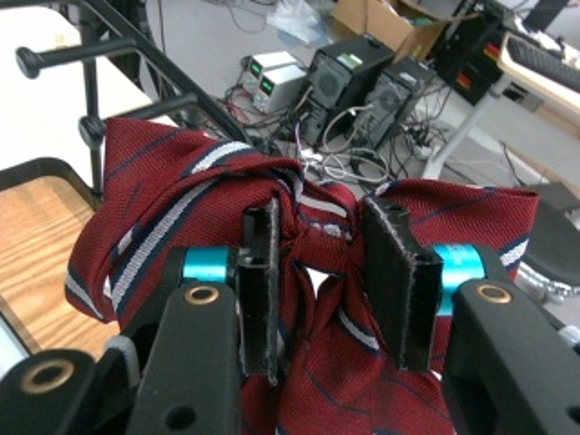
i need the depth for the dark red necktie at <171, 218>
Roughly is fine.
Answer: approx. 10 cm
Give me the depth of the surface at <493, 209>. Roughly is fine.
Answer: approx. 10 cm
Distance from the dark red necktie at <171, 218> to the surface at <274, 185>? Roughly is fine.
Answer: approx. 3 cm
